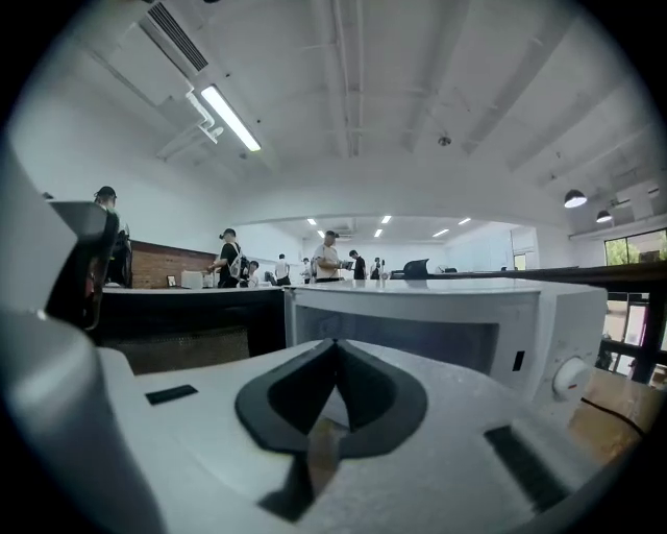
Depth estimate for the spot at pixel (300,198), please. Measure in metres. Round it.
approx. 3.04 m
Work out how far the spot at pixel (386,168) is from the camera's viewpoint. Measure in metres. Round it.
approx. 2.81 m
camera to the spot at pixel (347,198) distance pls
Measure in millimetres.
approx. 2933 mm
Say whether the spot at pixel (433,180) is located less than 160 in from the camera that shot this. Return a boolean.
true
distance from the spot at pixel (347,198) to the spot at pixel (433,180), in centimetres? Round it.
approx. 183 cm
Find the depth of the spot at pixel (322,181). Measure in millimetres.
approx. 2973 mm
